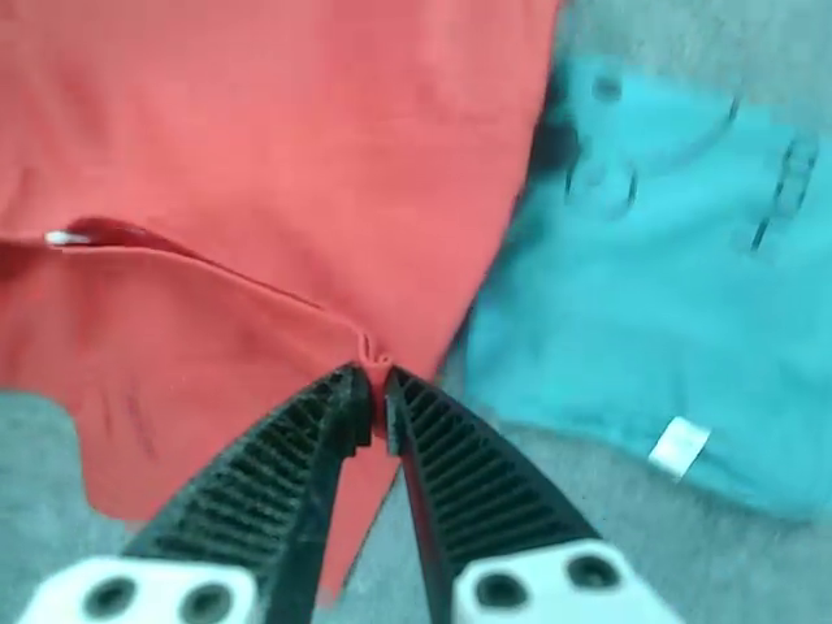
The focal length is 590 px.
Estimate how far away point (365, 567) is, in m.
0.239
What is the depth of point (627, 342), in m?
0.212
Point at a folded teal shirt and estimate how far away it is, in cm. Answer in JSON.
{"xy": [676, 300], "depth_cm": 22.5}
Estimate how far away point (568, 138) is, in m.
0.216
